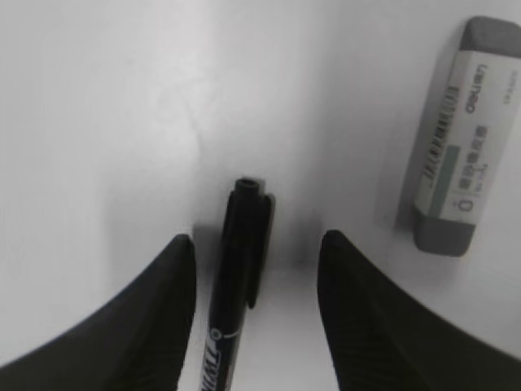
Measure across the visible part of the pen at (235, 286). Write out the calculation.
Real size ≈ 1.4 cm
Edges: (214, 283), (257, 290)
Apparent size = √((257 - 214)² + (290 - 283)²) = 44 px
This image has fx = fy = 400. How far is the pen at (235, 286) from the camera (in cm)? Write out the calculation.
Distance from the camera = focal length × real size / apparent size = 400 × 1.4 / 44 = 12.7 cm
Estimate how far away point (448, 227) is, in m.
0.112
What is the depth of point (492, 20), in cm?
10.5
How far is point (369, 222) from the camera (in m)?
0.122
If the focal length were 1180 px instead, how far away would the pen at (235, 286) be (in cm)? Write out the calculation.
Distance from the camera = focal length × real size / apparent size = 1180 × 1.4 / 44 = 37.5 cm
